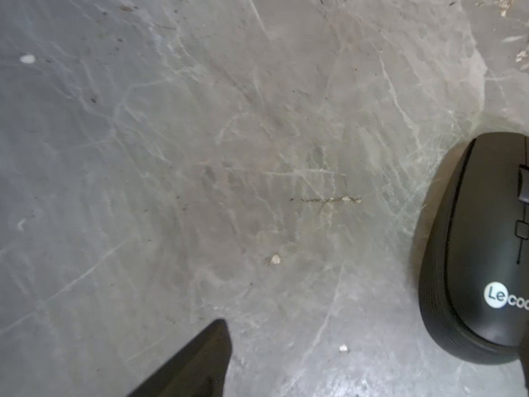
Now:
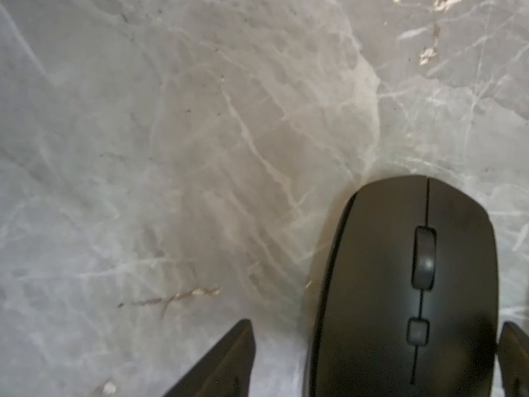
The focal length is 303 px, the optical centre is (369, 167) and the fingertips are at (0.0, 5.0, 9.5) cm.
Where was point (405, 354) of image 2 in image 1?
[513, 243]
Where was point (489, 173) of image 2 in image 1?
out of view
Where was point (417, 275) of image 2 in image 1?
[521, 194]
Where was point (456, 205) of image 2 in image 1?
out of view
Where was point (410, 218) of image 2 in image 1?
[515, 158]
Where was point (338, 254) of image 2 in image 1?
[465, 174]
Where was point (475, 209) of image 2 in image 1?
out of view
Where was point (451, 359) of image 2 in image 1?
out of view
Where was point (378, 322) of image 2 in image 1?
[494, 220]
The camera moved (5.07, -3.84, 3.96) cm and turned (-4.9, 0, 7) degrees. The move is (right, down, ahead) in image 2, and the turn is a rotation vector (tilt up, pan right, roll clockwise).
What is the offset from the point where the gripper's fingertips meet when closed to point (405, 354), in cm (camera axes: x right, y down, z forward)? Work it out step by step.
In image 1: (513, 243)
Lens distortion: small
Without the rotation = (513, 243) rotated by (4.9, 0, -7) degrees = (517, 198)
Parallax in y = 198 − 354 = -156 px
Pixels from centre = 198 − 167 = 31 px
Depth = (focal length × move down − pixels from centre × move ahead) ÷ parallax = (303 × (-3.84) − 31 × 3.96) ÷ (-156) = (-1163.52 − 122.76) ÷ (-156) = -1286.28 ÷ (-156) = 8.2 cm
Right of the camera ≈ 1.0 cm
Down from the camera ≈ 4.8 cm
Offset = (right, down, depth) − fingertips = (1.0, 4.8, 8.2) − (0.0, 5.0, 9.5) = (1.0, -0.2, -1.3) cm
Would closing now pinch that exact spot? yes
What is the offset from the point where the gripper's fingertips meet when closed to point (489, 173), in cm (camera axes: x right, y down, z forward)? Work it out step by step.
In image 1: out of view, so can't triangulate
Depth ≈ 11.9 cm
Right of the camera = (x − centre x) × depth ÷ focal length = (489 − 369) × 11.9 ÷ 303 = 4.7 cm
Down from the camera = (y − centre y) × depth ÷ focal length = (173 − 167) × 11.9 ÷ 303 = 0.2 cm
Offset = (right, down, depth) − fingertips = (4.7, 0.2, 11.9) − (0.0, 5.0, 9.5) = (4.7, -4.8, 2.4) cm
Would closing now pinch that exact spot? no
